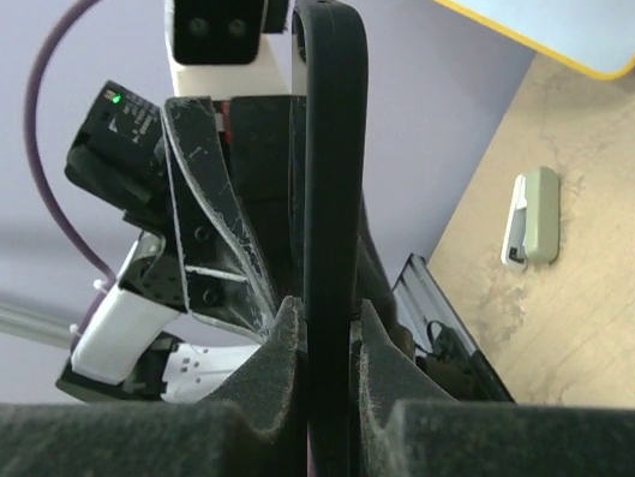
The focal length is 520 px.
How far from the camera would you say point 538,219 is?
498 millimetres

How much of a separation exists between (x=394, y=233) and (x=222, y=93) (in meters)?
0.55

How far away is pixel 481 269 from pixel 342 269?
1.772ft

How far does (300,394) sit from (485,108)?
2.302 feet

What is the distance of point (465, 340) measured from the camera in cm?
59.1

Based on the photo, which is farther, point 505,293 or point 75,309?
point 75,309

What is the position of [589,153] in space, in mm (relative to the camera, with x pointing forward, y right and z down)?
(496, 264, -83)

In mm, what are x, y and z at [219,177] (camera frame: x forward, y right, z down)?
(225, -42, -26)

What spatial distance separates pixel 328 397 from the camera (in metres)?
0.10

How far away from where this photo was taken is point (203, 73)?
0.26 meters

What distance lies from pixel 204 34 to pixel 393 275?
2.046 ft

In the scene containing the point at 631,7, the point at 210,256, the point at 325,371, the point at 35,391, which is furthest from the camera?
the point at 35,391

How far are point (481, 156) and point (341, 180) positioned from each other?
686 millimetres

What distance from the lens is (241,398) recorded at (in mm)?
79

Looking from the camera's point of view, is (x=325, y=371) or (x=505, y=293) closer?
(x=325, y=371)

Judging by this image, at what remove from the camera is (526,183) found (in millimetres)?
533

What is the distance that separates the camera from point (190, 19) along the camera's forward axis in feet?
0.80

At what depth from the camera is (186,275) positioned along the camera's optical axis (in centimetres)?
24.3

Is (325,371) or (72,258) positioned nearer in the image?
(325,371)

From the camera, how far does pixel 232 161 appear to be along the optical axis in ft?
0.82

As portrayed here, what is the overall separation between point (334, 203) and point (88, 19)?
2.142ft

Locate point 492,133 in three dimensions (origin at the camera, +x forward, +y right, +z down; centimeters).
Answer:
(72.8, 24.7, -14.7)

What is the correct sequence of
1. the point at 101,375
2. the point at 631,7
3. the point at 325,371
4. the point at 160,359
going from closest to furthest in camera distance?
the point at 325,371 < the point at 631,7 < the point at 101,375 < the point at 160,359
